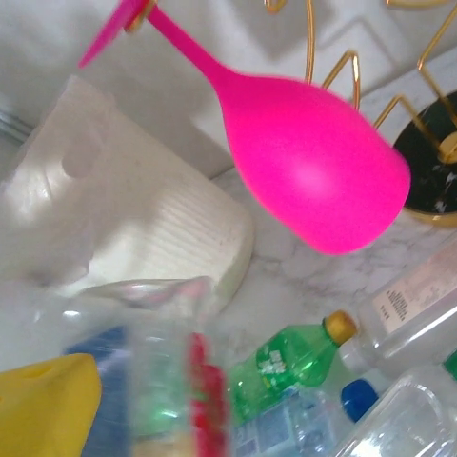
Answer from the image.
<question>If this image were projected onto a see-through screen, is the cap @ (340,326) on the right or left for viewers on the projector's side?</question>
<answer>right</answer>
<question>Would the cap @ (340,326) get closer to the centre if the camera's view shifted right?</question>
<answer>yes</answer>
